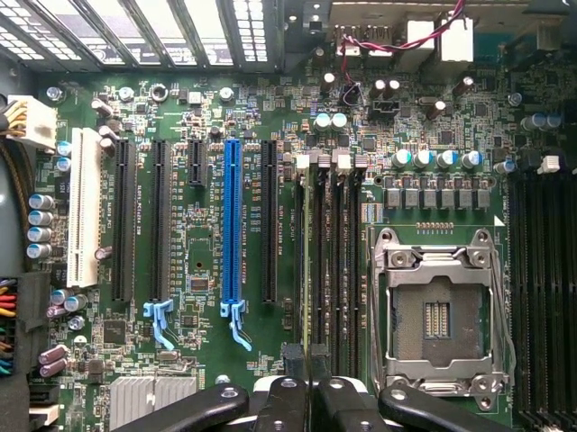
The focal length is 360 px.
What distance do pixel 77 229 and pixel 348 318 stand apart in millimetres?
156

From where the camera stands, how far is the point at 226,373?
0.200m

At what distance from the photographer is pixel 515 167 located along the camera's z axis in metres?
0.203

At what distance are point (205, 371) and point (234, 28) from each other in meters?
0.180

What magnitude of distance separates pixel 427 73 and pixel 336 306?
0.470 ft

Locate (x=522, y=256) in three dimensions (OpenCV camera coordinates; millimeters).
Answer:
(136, 21, 204)

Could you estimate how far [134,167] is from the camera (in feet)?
0.662

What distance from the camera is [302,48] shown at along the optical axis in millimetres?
206

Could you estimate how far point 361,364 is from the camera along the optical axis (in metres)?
0.200

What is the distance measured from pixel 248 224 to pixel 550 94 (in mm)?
198

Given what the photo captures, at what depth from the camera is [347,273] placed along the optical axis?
0.203 meters

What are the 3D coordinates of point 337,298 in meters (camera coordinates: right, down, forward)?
(0.028, 0.044, 0.202)

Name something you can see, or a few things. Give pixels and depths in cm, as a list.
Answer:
- green motherboard (203,244): 20.4 cm

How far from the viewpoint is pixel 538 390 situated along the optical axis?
0.199 metres

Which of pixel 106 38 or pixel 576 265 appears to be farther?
pixel 576 265

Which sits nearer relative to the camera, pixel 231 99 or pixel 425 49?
pixel 425 49

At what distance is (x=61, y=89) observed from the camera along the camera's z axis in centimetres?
20.7
